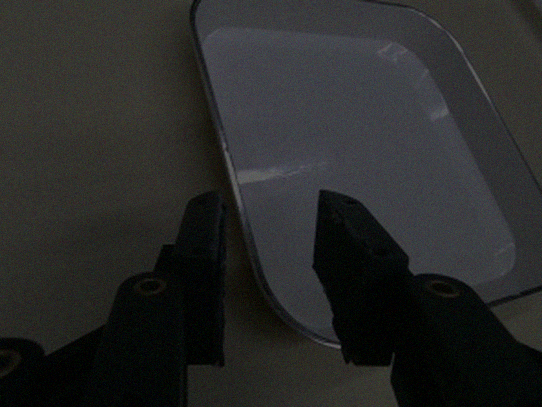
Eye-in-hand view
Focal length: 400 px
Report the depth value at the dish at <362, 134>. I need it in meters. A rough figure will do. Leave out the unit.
0.20
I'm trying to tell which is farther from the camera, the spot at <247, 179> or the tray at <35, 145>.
spot at <247, 179>
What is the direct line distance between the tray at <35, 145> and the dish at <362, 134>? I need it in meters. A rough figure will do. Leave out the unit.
0.14
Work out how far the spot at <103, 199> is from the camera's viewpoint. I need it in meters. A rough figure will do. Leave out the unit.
0.13
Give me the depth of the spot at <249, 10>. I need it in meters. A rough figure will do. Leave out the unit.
0.19
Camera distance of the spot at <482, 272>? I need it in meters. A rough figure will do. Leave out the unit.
0.19
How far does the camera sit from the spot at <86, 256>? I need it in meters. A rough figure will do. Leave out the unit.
0.12
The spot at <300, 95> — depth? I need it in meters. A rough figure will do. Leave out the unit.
0.19
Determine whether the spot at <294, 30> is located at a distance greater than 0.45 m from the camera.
No.
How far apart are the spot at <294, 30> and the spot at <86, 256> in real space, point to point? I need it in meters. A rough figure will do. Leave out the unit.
0.15
